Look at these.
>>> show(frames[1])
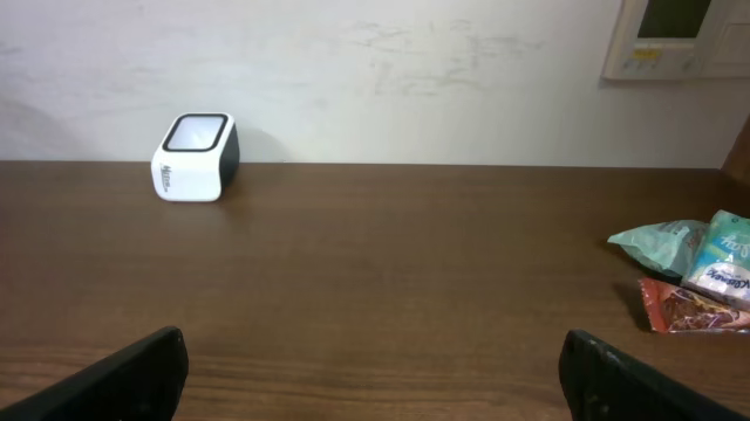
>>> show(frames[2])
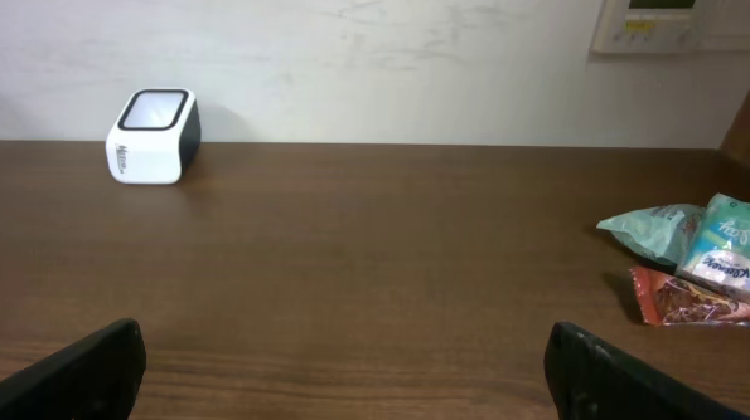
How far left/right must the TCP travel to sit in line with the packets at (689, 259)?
29.1 cm right.
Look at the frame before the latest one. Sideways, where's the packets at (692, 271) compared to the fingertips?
29.0 cm right.
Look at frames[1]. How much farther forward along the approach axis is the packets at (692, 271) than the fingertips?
21.9 cm.
